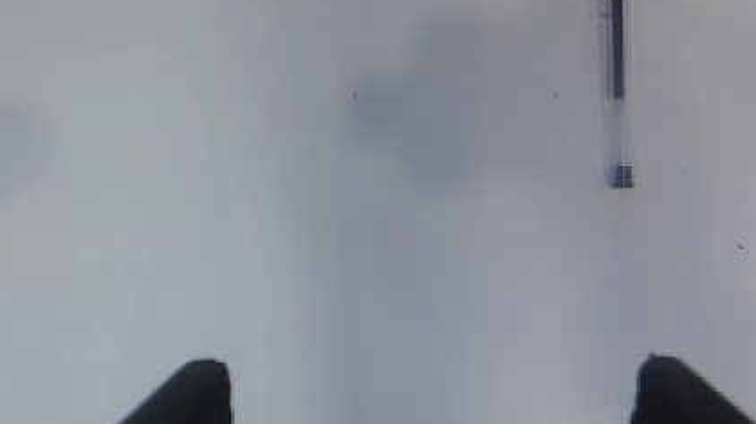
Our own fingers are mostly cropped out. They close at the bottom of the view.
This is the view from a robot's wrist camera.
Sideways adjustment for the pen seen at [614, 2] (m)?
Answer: My estimate is 0.079 metres right.
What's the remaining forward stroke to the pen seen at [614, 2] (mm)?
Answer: Around 275 millimetres forward.
